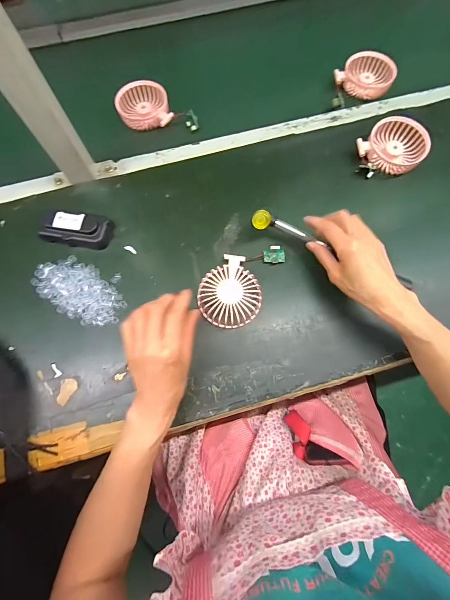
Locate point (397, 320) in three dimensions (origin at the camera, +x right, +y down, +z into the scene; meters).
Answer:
(0.200, 0.024, 0.344)

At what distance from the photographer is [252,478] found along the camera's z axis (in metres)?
0.428

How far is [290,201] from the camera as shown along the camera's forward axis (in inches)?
18.34

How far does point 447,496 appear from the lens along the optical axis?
24.0 centimetres

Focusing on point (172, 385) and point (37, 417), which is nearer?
point (172, 385)

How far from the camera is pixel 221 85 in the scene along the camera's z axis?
1.042 m

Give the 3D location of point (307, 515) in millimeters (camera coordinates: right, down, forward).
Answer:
(83, 217, 299)

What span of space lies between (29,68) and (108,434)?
0.440 meters

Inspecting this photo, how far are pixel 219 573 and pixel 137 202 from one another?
1.525 ft

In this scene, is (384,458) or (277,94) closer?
(384,458)

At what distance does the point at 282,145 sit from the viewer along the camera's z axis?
1.571ft

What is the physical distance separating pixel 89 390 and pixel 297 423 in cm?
33.0

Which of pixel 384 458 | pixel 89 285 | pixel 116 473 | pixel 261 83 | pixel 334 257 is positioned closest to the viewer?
pixel 116 473

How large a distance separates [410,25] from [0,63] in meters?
1.058

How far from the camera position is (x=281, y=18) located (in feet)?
2.937

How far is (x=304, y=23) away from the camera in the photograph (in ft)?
2.936

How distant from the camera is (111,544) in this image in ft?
0.990

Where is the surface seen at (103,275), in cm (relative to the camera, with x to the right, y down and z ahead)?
(-17.8, -3.6, 43.5)

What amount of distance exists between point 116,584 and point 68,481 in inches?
6.98

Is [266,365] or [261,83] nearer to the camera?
[266,365]

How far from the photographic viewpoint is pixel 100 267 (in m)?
0.440

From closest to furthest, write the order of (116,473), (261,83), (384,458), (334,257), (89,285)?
(116,473), (334,257), (89,285), (384,458), (261,83)

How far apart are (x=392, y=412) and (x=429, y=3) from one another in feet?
3.965
